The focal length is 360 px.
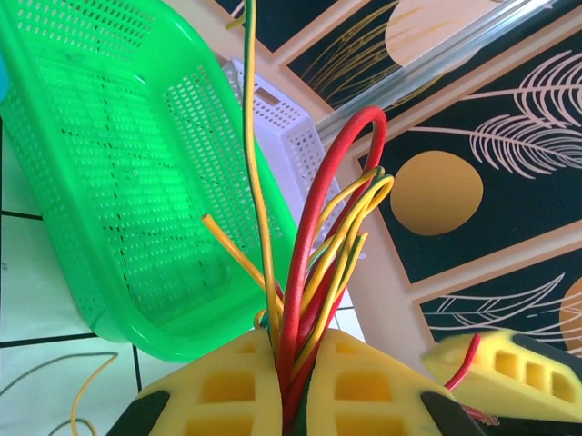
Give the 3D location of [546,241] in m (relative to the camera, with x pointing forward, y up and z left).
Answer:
(0.618, -0.037, -0.447)

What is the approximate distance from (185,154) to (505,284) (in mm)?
587

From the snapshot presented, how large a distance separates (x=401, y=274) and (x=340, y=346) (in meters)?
0.702

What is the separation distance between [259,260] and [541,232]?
1.683ft

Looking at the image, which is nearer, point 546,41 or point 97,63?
point 97,63

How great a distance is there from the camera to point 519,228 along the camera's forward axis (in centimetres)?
64.3

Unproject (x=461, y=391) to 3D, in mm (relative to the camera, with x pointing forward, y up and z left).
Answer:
(159, -77, -77)

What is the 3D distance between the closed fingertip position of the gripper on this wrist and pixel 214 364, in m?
0.026

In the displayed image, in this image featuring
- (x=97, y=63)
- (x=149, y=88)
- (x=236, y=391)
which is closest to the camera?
(x=236, y=391)

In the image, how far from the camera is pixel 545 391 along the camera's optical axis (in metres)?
0.141

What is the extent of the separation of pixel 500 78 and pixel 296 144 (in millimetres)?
423

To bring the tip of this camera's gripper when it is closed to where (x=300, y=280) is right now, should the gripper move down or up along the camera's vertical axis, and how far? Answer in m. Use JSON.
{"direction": "up", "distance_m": 0.021}

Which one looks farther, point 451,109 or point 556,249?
point 451,109

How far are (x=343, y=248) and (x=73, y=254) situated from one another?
0.806ft

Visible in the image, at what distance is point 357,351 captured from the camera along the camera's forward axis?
7.9cm

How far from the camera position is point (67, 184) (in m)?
0.219

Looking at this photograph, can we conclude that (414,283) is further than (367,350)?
Yes

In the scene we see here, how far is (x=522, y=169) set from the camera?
0.655 meters

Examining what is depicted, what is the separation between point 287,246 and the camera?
0.431 metres

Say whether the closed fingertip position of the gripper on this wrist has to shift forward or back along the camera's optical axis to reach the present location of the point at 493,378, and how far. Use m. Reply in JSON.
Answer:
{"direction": "forward", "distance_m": 0.047}

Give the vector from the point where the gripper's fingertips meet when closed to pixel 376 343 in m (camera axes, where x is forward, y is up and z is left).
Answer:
(0.648, -0.222, -0.180)

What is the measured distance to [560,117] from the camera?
635mm

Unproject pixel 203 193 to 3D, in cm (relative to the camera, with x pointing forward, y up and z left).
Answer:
(46.5, 3.5, 11.1)

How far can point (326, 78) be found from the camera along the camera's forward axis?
0.741m

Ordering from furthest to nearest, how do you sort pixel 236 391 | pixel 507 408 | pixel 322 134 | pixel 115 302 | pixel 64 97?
pixel 322 134 → pixel 64 97 → pixel 115 302 → pixel 507 408 → pixel 236 391

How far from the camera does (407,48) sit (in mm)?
728

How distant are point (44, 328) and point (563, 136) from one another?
0.791 meters
